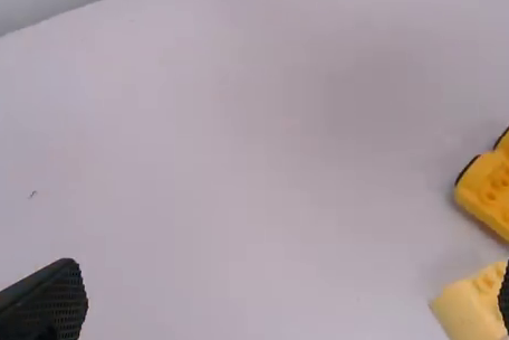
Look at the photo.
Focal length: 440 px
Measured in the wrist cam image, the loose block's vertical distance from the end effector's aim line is 4.4 inches down.
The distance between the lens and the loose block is 8.7 inches.
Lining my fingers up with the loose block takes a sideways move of 3.6 inches right.
